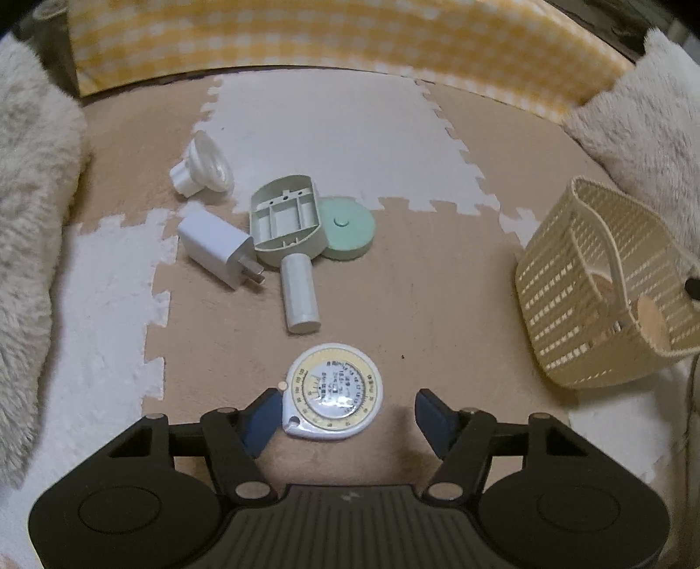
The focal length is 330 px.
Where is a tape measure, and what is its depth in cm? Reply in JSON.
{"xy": [334, 391], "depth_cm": 16.9}
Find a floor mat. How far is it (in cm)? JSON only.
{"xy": [436, 285], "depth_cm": 22.9}
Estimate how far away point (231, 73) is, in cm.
33.6
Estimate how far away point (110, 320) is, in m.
0.176
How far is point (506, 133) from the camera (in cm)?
36.7
